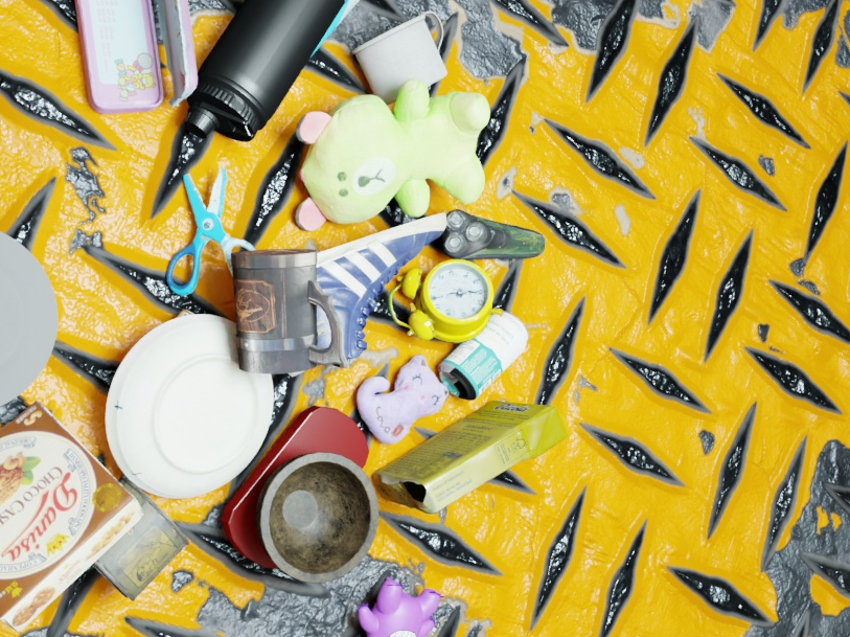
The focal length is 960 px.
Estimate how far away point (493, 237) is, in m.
1.04
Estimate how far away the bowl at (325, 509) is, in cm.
92.3
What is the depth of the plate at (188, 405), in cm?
91.7
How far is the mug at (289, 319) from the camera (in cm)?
88.1
